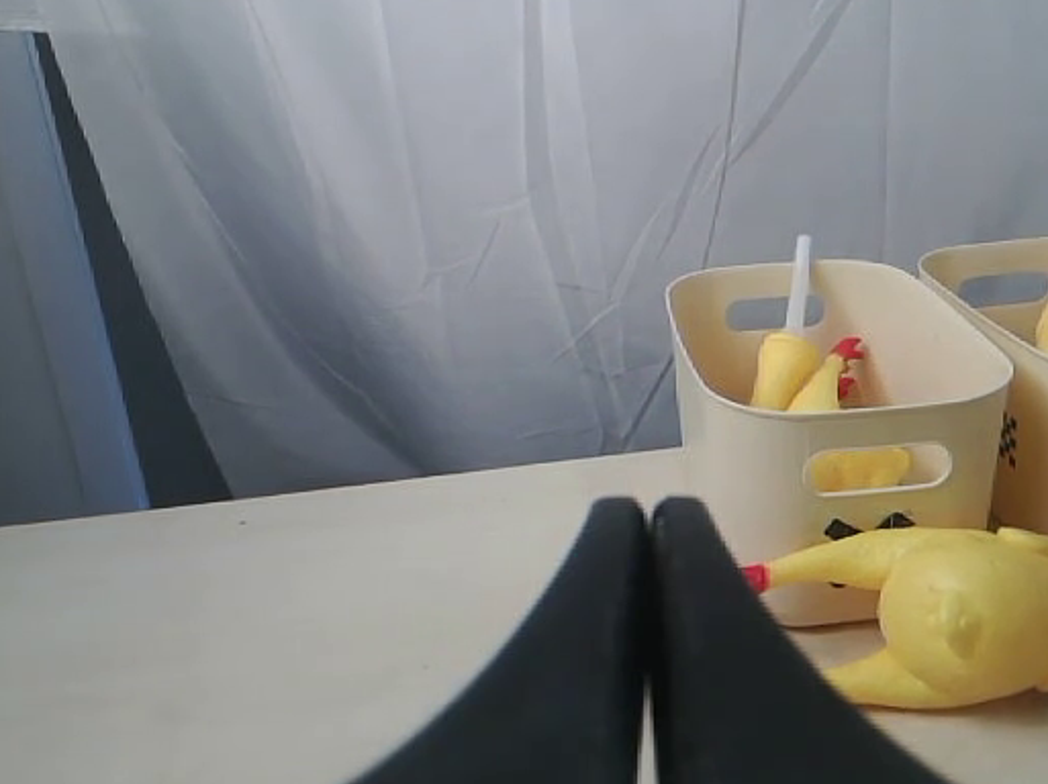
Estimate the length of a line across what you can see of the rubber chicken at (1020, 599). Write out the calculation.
True span ≈ 7.8 cm
Edge pixels: (1020, 529), (1020, 691)
Span in pixels = 691 - 529 = 162 px
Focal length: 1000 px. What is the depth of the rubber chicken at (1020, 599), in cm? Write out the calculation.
Distance = focal length × true span / span in pixels = 1000 × 7.8 / 162 = 48.1 cm
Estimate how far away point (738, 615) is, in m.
0.089
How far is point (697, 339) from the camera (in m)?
0.736
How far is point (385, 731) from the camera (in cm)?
52.2
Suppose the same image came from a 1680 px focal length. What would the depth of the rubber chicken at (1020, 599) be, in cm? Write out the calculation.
Distance = focal length × true span / span in pixels = 1680 × 7.8 / 162 = 80.9 cm
